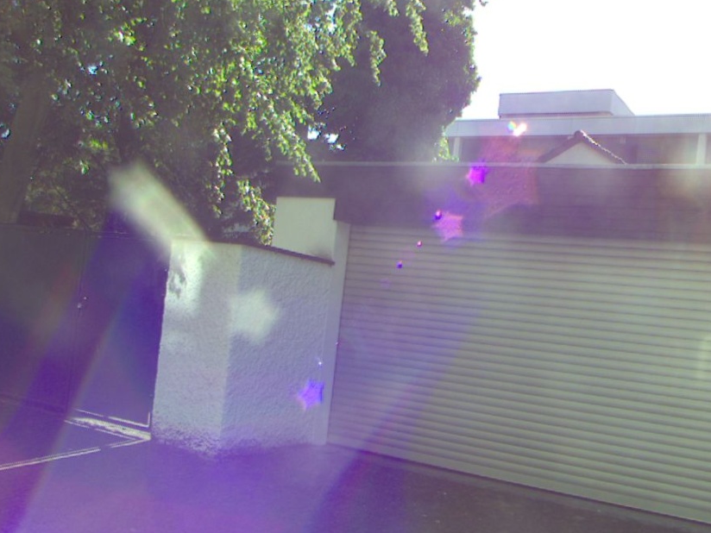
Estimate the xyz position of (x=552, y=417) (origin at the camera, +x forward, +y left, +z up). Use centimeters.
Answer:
(757, -177, -131)

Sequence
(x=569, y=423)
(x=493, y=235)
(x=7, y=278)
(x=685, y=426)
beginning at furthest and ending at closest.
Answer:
(x=7, y=278), (x=493, y=235), (x=569, y=423), (x=685, y=426)

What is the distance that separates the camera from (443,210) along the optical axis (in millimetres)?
7976

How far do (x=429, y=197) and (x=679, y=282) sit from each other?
2.34 metres

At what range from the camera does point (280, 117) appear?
8596mm

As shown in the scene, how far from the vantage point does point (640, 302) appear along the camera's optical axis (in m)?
7.30

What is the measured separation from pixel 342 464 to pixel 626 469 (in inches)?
100

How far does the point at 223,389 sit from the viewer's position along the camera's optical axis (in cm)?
728

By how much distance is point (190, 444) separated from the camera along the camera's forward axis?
7.39 m

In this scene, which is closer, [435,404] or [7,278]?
[435,404]

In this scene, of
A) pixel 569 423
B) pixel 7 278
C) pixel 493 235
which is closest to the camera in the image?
pixel 569 423

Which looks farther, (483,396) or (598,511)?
(483,396)

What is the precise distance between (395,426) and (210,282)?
233 cm

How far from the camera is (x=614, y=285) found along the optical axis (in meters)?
7.43

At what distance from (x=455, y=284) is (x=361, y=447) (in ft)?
6.07

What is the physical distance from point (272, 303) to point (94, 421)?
2.13 meters

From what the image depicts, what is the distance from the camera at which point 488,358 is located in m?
7.92

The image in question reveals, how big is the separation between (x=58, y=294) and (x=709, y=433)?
622 centimetres

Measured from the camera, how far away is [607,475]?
7.26 m

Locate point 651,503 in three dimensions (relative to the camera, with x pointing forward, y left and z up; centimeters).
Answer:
(705, -248, -192)

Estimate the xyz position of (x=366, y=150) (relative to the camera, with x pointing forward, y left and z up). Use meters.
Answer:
(18.45, -0.24, 2.38)

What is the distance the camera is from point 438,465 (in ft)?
26.4
